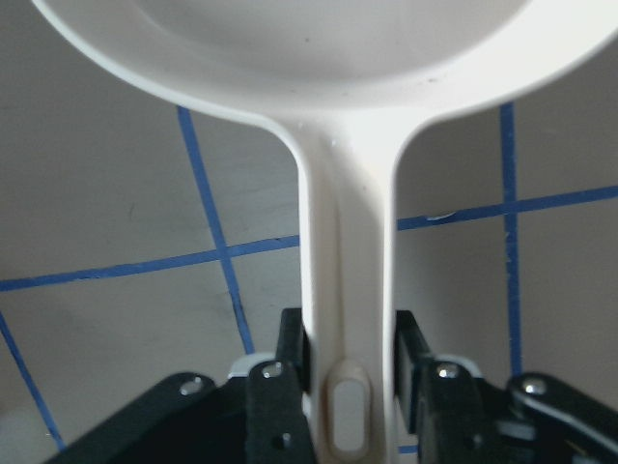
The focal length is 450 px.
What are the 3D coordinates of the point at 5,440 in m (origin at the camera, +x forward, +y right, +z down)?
(0.455, -0.316, 0.215)

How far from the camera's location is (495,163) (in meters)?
0.34

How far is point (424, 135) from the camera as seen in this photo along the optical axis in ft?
1.10

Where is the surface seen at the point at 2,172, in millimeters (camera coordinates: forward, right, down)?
(375, -262, -49)

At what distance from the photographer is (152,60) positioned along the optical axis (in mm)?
161

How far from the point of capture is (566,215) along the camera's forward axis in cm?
34.4

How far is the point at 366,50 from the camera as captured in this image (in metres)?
0.18

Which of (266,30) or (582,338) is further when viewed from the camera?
(582,338)

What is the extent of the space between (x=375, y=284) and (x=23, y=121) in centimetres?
35.0

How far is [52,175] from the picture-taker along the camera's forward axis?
1.211ft

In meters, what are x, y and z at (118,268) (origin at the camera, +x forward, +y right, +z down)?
(0.385, -0.168, 0.032)

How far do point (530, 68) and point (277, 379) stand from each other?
131 millimetres

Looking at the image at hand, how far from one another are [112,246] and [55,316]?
0.310ft

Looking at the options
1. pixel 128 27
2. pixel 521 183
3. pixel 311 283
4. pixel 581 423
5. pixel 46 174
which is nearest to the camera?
pixel 581 423

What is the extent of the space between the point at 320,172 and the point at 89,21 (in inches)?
3.66

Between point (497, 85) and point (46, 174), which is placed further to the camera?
point (46, 174)

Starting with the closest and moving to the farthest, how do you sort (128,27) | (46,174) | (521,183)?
(128,27) → (521,183) → (46,174)

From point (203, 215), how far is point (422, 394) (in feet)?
0.95

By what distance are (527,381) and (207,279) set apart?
0.32 meters

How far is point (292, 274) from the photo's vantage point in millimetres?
375

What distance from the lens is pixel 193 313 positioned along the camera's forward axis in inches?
15.50

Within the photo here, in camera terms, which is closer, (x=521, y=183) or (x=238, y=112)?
(x=238, y=112)

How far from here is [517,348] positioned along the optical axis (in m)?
0.38
